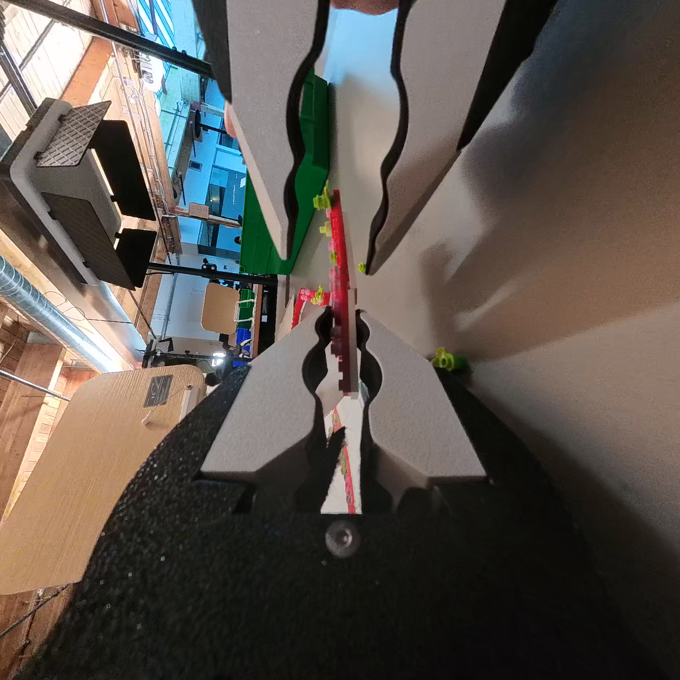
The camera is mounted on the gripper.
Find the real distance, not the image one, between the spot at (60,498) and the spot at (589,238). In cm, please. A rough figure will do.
Best guess: 66 cm.
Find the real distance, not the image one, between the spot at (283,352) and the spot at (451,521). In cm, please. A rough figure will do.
Best guess: 7 cm.
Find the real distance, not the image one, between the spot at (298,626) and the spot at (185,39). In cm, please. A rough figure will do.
Best guess: 732 cm.
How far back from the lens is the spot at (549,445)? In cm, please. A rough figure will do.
It's about 9 cm away.
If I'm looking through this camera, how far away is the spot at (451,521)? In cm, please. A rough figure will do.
Approximately 5 cm.
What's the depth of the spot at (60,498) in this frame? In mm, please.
Close to 428 mm.
